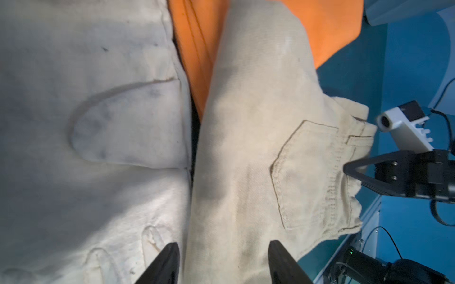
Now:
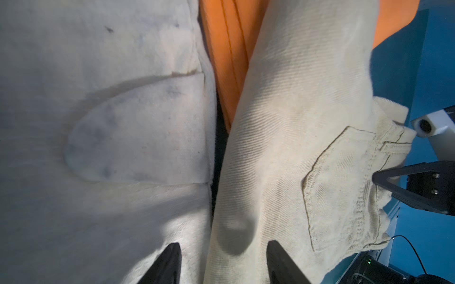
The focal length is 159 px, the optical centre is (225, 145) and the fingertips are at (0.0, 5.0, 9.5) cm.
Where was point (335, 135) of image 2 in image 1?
[294, 128]
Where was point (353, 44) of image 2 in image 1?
[287, 55]
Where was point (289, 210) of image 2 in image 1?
[258, 191]
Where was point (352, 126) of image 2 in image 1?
[309, 120]
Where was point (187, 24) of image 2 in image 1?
[164, 43]
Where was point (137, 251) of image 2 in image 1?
[128, 223]
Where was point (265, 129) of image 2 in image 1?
[225, 120]
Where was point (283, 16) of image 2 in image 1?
[230, 38]
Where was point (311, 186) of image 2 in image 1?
[278, 171]
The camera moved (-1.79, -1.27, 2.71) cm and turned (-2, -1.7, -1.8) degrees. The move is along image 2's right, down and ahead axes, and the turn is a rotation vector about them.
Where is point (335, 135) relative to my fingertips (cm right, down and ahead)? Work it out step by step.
Match in image 1: (294, 128)
Lens distortion: small
Corrected for the turn = (294, 128) rotated by (2, 1.7, 1.8) degrees = (301, 124)
Parallax in x = 301 - 335 = -34 px
Pixels from centre = 301 - 225 = 76 px
Depth = (focal length * move right - pixels from centre * move ahead) / parallax = (159 * (-1.79) - 76 * 2.71) / (-34) = (-284.61 - 205.96) / (-34) = -490.57 / (-34) = 14.4 cm
Right of the camera = (x - centre x) * depth / focal length = (335 - 225) * 14.4 / 159 = 10.0 cm
Down from the camera = (y - centre y) * depth / focal length = (135 - 145) * 14.4 / 159 = -0.9 cm
Offset = (right, down, depth) - fingertips = (10.0, -0.9, 14.4) - (0.0, 5.0, 9.5) = (10.0, -5.9, 4.9) cm
Is that point where the fingertips would close? no
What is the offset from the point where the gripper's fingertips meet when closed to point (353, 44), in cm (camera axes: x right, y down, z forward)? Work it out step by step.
Match in image 1: (287, 55)
Lens distortion: small
Corrected for the turn = (287, 55) rotated by (2, 1.7, 1.8) degrees = (297, 48)
Parallax in x = 297 - 353 = -56 px
Pixels from centre = 297 - 225 = 72 px
Depth = (focal length * move right - pixels from centre * move ahead) / parallax = (159 * (-1.79) - 72 * 2.71) / (-56) = (-284.61 - 195.12) / (-56) = -479.73 / (-56) = 8.6 cm
Right of the camera ~ 6.9 cm
Down from the camera ~ -5.1 cm
Offset = (right, down, depth) - fingertips = (6.9, -5.1, 8.6) - (0.0, 5.0, 9.5) = (6.9, -10.1, -0.9) cm
Is that point where the fingertips would close? no
